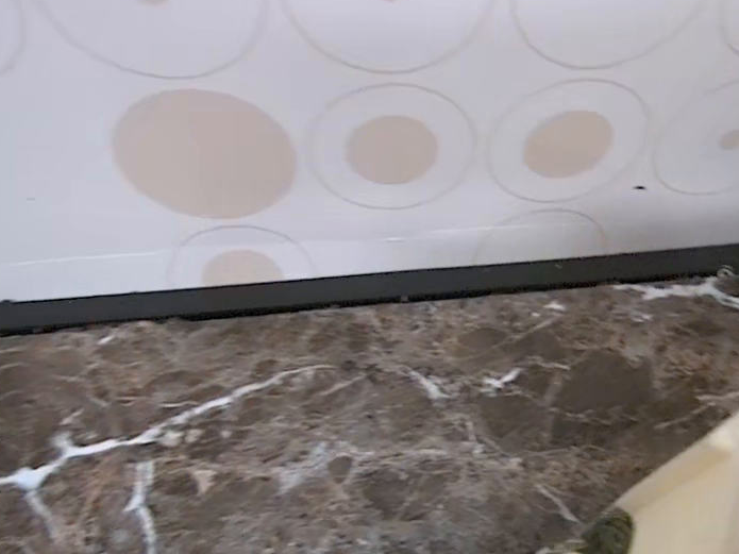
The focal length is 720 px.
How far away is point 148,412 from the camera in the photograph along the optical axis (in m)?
0.478

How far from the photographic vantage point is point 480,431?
0.462 m

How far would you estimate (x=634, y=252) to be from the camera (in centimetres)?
54.9

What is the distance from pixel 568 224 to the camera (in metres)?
0.523

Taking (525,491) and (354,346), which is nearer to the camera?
(525,491)

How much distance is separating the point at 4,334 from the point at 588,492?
409 mm

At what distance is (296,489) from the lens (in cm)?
44.8

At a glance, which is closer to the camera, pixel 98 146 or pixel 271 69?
pixel 271 69

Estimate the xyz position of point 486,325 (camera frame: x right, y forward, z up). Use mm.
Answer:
(85, 500, -34)

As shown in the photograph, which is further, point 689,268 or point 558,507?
point 689,268

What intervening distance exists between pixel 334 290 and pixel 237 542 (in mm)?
179

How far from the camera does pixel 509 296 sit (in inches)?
20.19

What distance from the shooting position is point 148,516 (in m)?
0.444

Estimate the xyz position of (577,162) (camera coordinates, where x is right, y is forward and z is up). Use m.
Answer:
(0.140, 0.469, 0.069)

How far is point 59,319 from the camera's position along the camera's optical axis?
0.525 m

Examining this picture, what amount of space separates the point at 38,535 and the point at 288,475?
15.0 cm

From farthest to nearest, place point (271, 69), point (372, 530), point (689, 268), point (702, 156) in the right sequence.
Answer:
point (689, 268)
point (702, 156)
point (372, 530)
point (271, 69)

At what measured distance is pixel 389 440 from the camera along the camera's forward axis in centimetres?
46.1

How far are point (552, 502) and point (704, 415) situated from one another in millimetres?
125

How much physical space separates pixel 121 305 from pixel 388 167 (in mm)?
214

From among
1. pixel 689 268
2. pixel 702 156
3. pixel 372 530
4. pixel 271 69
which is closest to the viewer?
pixel 271 69

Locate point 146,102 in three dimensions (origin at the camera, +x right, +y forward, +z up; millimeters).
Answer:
(-117, 419, 85)

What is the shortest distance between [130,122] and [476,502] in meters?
0.290
